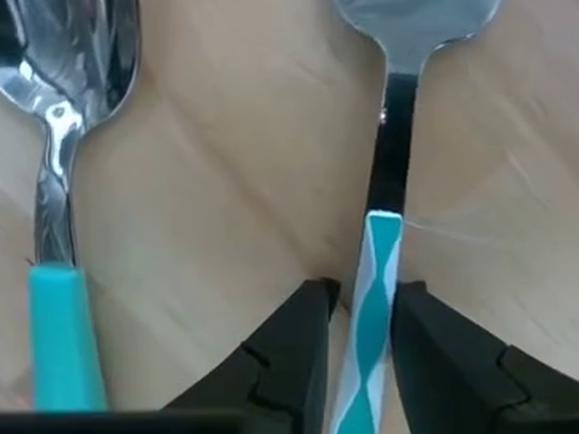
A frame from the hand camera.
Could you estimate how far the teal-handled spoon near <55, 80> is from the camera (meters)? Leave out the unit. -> 0.098
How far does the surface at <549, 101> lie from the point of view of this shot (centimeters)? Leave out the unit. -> 8.7
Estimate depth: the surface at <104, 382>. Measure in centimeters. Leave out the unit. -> 12.7
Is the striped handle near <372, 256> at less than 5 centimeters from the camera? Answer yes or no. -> no
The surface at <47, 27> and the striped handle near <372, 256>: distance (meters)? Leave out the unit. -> 0.071
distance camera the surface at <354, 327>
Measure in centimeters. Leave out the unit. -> 9.8
